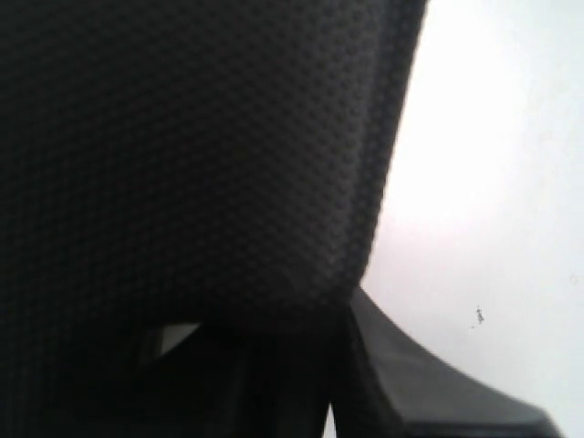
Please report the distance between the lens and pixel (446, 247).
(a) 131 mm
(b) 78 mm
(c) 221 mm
a
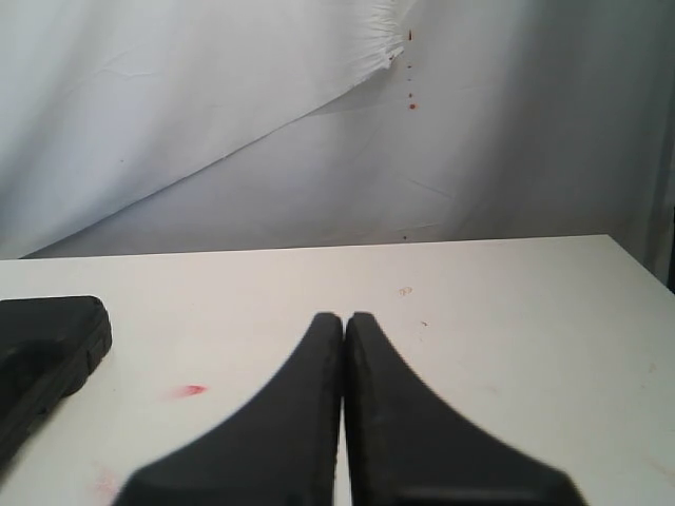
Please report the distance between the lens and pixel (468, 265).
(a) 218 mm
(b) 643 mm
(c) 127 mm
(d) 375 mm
b
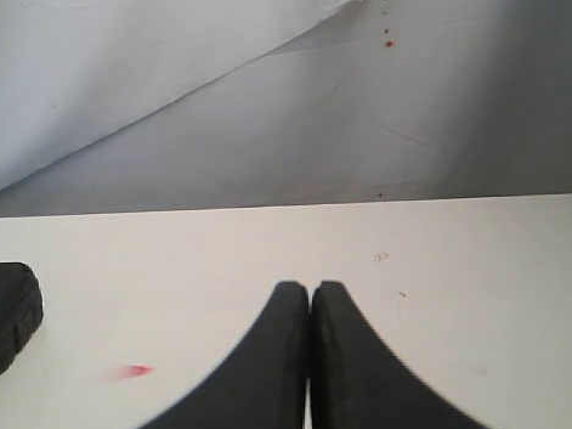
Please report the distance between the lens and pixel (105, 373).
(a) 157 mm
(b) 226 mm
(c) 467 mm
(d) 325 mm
c
